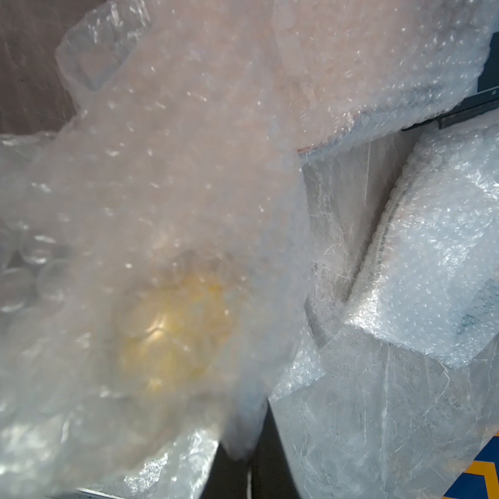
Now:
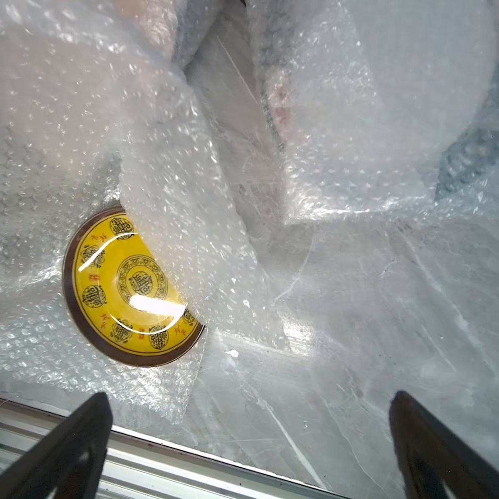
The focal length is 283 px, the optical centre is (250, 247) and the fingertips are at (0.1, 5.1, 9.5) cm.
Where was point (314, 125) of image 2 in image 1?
[413, 266]
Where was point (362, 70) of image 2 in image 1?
[461, 253]
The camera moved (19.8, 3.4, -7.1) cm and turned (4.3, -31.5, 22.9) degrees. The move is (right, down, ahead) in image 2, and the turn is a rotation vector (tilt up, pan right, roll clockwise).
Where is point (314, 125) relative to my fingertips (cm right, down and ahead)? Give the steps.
Match in image 1: (413, 266)
Lens distortion: small
Without the rotation = (413, 266) rotated by (-4.3, 31.5, -22.9) degrees = (756, 146)
Parallax in x = 756 − 314 = 442 px
Pixels from centre = 756 − 250 = 506 px
Depth = (focal length × move right − pixels from centre × move ahead) / parallax = (283 × 19.8 − 506 × (-7.1)) / 442 = (5603.4 − (-3592.6)) / 442 = 9196 / 442 = 20.8 cm
Right of the camera ≈ 4.7 cm
Down from the camera ≈ -8.4 cm
From the fingertips = (right, down, depth) − fingertips = (4.7, -8.4, 20.8) − (0.1, 5.1, 9.5) = (4.6, -13.5, 11.3) cm
Would the fingertips close on that exact spot? no
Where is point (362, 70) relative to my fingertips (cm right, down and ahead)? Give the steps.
Match in image 1: (461, 253)
Lens distortion: small
Without the rotation = (461, 253) rotated by (-4.3, 31.5, -22.9) degrees = (904, 66)
Parallax in x = 904 − 362 = 542 px
Pixels from centre = 904 − 250 = 654 px
Depth = (focal length × move right − pixels from centre × move ahead) / parallax = (283 × 19.8 − 654 × (-7.1)) / 542 = (5603.4 − (-4643.4)) / 542 = 10246.8 / 542 = 18.9 cm
Right of the camera ≈ 7.4 cm
Down from the camera ≈ -11.1 cm
From the fingertips = (right, down, depth) − fingertips = (7.4, -11.1, 18.9) − (0.1, 5.1, 9.5) = (7.3, -16.2, 9.4) cm
Would the fingertips close on that exact spot? no
